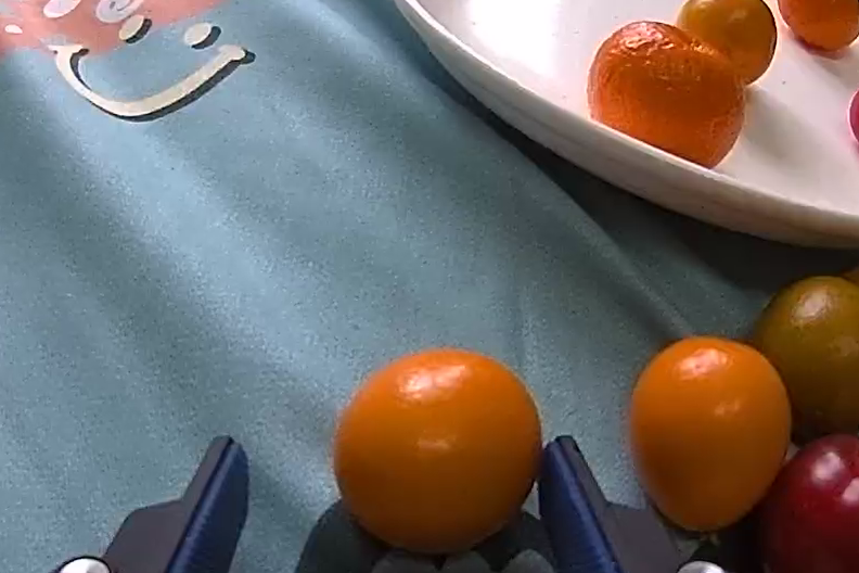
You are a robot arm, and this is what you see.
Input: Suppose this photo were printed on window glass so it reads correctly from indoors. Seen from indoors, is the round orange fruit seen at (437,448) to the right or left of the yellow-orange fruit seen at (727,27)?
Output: left
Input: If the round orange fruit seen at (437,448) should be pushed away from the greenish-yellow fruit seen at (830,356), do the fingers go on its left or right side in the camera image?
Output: right
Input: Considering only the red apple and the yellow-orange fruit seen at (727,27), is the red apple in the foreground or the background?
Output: the foreground
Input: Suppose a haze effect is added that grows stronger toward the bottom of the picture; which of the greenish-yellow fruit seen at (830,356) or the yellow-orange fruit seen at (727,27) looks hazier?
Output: the greenish-yellow fruit
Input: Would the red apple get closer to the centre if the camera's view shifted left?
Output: no
